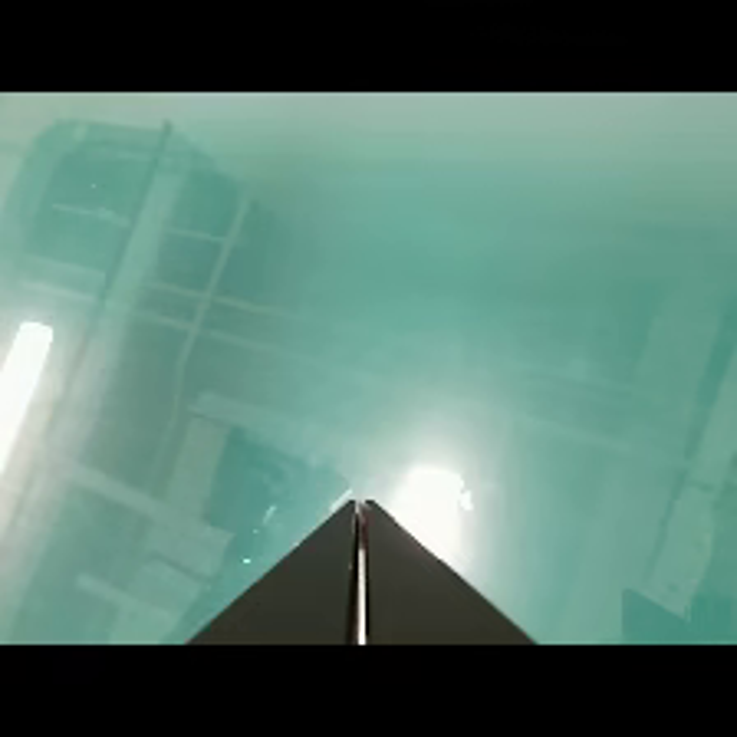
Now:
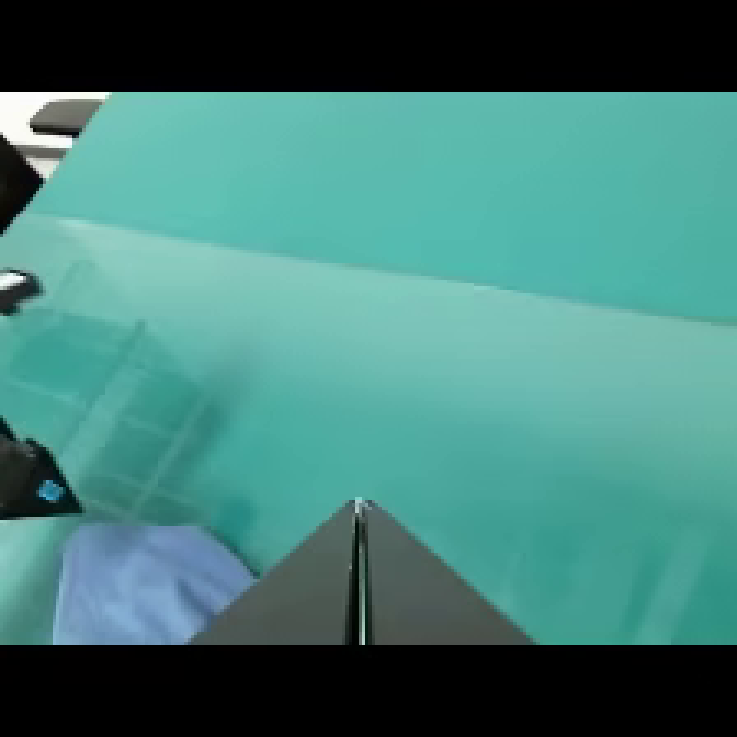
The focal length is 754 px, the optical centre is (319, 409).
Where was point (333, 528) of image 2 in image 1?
on the gripper
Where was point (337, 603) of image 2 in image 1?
on the gripper
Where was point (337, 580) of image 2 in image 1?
on the gripper
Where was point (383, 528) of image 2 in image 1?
on the gripper
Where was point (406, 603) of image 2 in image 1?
on the gripper
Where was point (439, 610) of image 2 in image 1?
on the gripper
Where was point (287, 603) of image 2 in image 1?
on the gripper
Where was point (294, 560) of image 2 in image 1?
on the gripper
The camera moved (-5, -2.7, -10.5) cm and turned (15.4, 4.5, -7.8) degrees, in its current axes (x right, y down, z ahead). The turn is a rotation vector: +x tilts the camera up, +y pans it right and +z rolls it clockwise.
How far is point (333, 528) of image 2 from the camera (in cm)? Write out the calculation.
In image 1: it moves with the camera, so can't triangulate
Estimated depth ≈ 14.9 cm
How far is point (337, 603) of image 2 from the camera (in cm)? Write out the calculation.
In image 1: it moves with the camera, so can't triangulate
Estimated depth ≈ 12.1 cm
